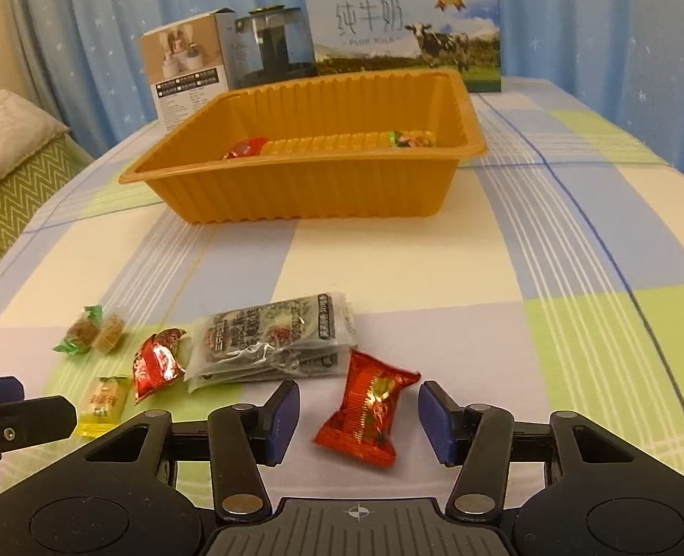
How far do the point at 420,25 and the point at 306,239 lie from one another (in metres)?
0.41

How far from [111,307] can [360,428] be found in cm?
21.2

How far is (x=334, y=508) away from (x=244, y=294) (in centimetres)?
20.0

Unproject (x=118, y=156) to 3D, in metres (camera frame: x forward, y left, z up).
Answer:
(0.561, 0.371, 0.204)

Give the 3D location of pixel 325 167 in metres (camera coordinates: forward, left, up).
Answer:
(0.247, 0.011, 0.071)

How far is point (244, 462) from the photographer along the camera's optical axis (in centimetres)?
6.9

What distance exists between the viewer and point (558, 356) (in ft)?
0.56

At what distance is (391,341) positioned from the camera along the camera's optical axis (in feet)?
0.65

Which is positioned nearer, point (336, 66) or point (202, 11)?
point (336, 66)

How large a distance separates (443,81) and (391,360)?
0.980ft

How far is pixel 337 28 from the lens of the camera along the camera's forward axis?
1.594 feet

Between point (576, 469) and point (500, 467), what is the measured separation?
15mm

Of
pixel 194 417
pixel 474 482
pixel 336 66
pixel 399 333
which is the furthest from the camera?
pixel 336 66

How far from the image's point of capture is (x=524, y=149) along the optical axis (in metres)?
0.35

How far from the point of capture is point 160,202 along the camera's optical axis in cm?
37.8

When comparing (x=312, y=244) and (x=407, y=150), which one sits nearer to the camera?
(x=407, y=150)

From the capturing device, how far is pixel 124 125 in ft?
3.70

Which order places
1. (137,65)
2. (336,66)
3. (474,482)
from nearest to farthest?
(474,482) < (336,66) < (137,65)

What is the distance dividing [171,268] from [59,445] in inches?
6.10

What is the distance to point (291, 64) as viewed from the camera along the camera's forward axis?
1.753 ft

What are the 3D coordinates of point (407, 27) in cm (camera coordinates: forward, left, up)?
(47.7, -8.9, 35.5)

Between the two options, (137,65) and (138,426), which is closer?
(138,426)

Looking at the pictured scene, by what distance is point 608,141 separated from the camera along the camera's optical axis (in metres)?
0.35
